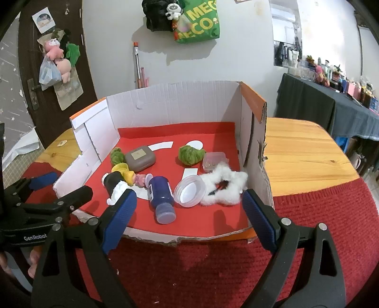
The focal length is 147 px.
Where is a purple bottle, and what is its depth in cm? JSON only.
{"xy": [162, 197], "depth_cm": 15.1}
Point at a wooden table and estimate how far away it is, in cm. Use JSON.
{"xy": [303, 152], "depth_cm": 22.3}
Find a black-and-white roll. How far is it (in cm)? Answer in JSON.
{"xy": [114, 181], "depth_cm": 17.4}
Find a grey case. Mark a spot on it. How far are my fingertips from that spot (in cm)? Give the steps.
Where the fingertips would meet: at (189, 191), depth ≈ 12.9 cm
Grey case: at (141, 159), depth ≈ 22.3 cm
Ahead = object depth − fingertip depth = 22.3 − 12.9 = 9.4 cm
Right of the fingertips ≈ -7.6 cm
Down from the fingertips ≈ -2.4 cm
Straight-line distance = √(ahead² + right² + down²) = √(9.4² + (-7.6)² + (-2.4)²) = 12.3 cm
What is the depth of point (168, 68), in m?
1.070
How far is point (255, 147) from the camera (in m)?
0.165
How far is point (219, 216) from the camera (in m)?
0.142
